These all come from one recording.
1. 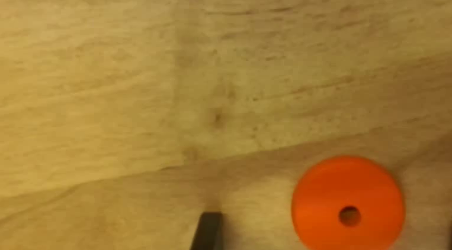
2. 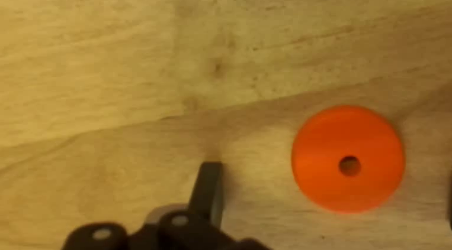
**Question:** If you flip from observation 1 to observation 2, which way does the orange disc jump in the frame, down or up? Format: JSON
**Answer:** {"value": "up"}

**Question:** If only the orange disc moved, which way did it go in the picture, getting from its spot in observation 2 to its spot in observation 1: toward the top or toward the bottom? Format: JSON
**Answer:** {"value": "toward the bottom"}

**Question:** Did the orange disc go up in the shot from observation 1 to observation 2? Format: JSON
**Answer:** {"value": "yes"}

